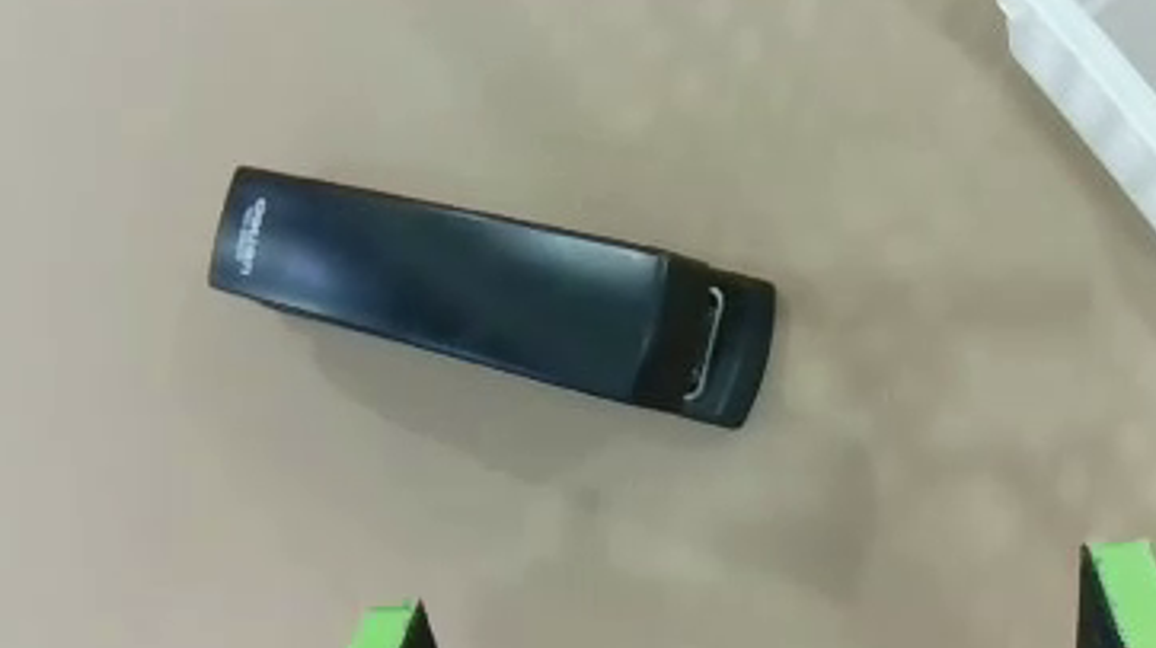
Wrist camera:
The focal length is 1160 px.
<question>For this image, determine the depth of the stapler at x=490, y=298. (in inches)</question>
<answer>~8.2 in</answer>
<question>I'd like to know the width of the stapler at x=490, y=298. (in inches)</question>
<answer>~1.1 in</answer>
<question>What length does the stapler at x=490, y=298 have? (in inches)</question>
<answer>~4.7 in</answer>
